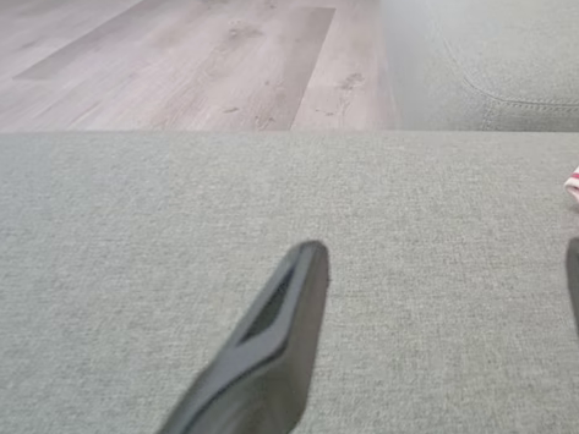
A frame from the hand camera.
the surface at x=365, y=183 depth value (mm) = 327
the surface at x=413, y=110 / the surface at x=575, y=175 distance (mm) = 520
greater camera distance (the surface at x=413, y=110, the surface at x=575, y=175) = surface at x=413, y=110
